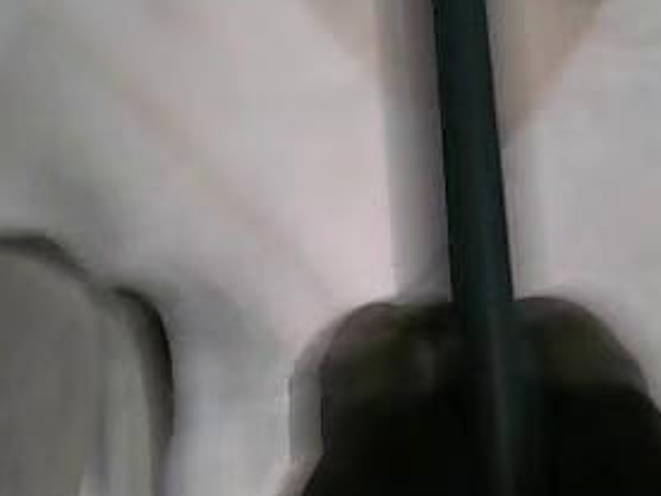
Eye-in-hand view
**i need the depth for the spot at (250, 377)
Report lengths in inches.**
23.9 in

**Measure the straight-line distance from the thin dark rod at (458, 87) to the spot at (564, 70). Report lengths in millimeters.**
576 mm

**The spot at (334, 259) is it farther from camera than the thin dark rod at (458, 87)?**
yes

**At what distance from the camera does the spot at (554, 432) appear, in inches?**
2.8 in

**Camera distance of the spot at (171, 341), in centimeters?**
60.3 cm

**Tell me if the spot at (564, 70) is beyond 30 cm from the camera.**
yes

